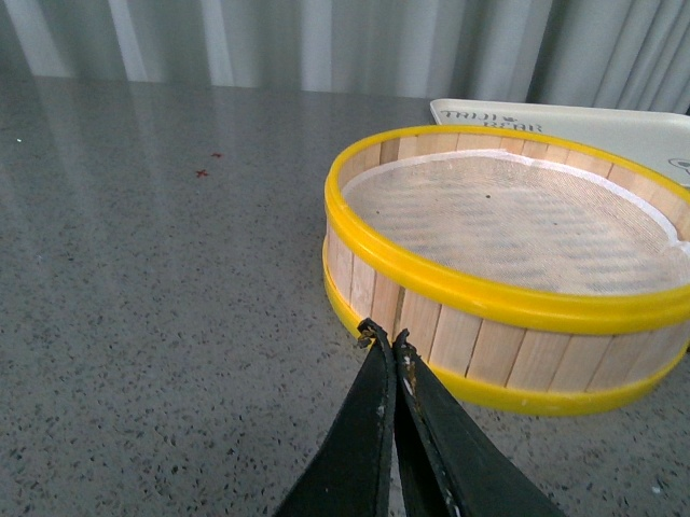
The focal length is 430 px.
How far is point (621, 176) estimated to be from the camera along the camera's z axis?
0.297 metres

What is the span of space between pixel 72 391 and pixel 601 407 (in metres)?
0.246

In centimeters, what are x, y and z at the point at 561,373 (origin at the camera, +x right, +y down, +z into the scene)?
(9.3, 4.6, 18.3)

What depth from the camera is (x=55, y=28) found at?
657mm

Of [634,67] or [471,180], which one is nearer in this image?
[471,180]

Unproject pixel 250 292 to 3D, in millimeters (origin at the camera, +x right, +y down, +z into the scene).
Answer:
(-57, 17, 263)

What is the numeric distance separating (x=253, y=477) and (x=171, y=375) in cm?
6.9

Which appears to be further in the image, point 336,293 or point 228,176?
point 228,176

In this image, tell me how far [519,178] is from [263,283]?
218 mm

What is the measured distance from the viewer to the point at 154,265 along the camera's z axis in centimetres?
28.3

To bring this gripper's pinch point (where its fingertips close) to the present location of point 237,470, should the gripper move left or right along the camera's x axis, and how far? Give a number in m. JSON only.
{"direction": "left", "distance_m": 0.051}

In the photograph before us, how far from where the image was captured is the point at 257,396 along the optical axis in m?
0.200

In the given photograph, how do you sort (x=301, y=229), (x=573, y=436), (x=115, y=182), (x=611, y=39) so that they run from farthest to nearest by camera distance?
(x=611, y=39) → (x=115, y=182) → (x=301, y=229) → (x=573, y=436)

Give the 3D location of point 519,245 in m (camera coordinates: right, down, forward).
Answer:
(0.109, -0.012, 0.269)

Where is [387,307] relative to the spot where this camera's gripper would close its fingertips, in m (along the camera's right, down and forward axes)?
(0.011, -0.001, 0.101)

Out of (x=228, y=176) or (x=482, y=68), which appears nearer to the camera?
(x=228, y=176)

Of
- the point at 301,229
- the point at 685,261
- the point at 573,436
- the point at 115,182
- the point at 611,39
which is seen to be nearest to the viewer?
the point at 573,436

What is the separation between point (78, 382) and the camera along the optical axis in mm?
201

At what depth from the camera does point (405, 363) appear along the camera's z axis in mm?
88

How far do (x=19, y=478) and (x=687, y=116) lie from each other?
32.57 inches

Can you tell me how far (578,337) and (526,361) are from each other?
2.3cm

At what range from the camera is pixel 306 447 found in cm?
18.0

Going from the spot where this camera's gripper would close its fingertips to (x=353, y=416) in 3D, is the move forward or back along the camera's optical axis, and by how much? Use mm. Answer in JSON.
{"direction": "back", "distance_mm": 29}

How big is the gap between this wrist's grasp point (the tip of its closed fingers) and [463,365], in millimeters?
104

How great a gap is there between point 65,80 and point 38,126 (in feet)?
0.886

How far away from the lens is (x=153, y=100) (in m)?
0.628

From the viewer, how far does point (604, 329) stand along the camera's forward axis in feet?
0.549
